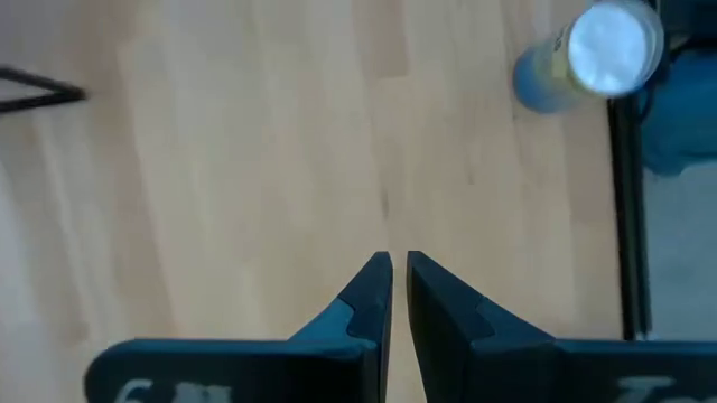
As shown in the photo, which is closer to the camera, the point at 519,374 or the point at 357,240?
the point at 519,374

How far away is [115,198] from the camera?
0.367 m

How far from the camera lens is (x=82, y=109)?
0.357 m

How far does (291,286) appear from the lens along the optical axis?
0.378m

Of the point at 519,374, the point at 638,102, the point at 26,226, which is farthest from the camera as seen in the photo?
the point at 26,226

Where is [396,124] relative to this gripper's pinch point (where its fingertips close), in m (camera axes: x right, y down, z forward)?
(0.024, -0.099, 0.250)

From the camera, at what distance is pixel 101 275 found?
376 mm

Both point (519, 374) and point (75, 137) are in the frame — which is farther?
point (75, 137)

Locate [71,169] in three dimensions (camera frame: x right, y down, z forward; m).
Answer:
(-0.295, -0.036, 0.364)

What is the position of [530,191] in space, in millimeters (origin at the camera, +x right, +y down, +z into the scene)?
(172, -14, 367)

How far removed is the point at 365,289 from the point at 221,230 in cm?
32.7

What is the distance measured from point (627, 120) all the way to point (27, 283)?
63.9 centimetres

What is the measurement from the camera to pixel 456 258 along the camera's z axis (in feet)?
1.229

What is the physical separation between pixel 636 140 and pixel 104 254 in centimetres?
55.8

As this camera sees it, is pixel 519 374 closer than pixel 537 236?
Yes

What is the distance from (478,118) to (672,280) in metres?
0.370

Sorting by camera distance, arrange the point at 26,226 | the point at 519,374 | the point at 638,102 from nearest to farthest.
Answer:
the point at 519,374
the point at 638,102
the point at 26,226

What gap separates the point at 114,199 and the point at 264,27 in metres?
0.231

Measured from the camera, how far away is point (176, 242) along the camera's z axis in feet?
1.222

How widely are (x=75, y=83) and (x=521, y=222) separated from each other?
1.535 ft

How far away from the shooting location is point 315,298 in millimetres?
379

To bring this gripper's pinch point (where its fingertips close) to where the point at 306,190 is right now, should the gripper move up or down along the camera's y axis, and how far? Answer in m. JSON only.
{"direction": "up", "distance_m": 0.034}

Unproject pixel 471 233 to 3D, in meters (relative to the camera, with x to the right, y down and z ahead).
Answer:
(0.112, 0.029, 0.372)

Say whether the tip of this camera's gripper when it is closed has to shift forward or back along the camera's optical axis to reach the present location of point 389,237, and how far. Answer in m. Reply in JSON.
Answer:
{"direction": "forward", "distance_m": 0.262}

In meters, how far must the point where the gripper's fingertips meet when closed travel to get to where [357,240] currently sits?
0.264

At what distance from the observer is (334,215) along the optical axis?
0.369 meters

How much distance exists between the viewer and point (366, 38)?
0.350 m
